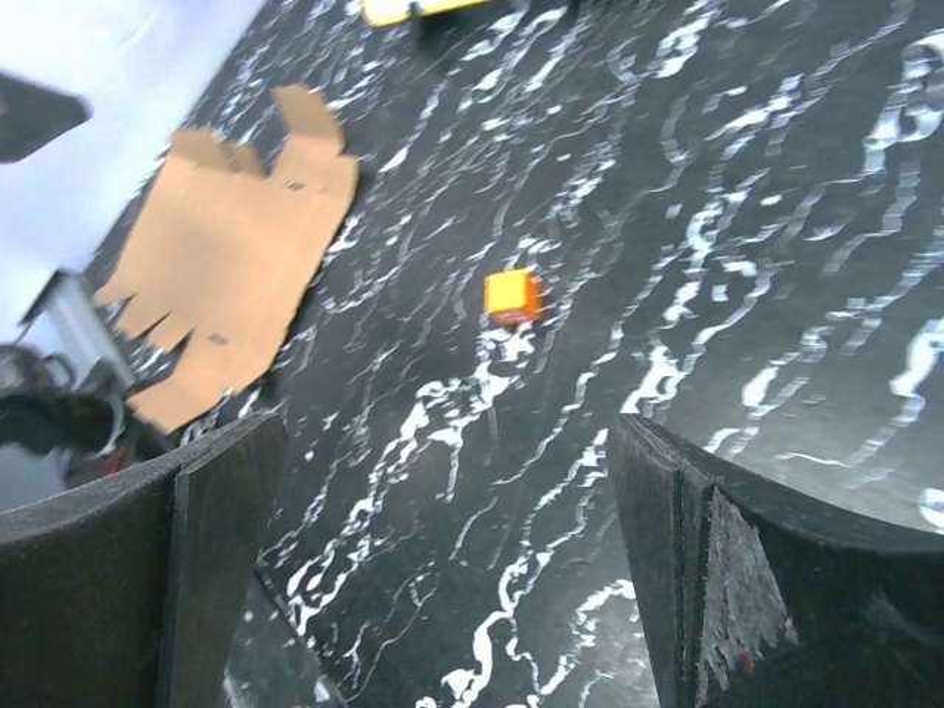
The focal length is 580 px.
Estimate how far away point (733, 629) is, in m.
0.085
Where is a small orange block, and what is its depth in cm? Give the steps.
Position in the image: (512, 291)
Endpoints: (512, 270), (512, 325)
Size in pixels = 325 - 270 = 55 px
True size ≈ 3.9 cm
Distance from the camera = focal length · true size / size in pixels = 580 · 3.9 / 55 = 41.1 cm
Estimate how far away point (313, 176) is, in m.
0.586
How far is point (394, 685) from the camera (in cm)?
39.1
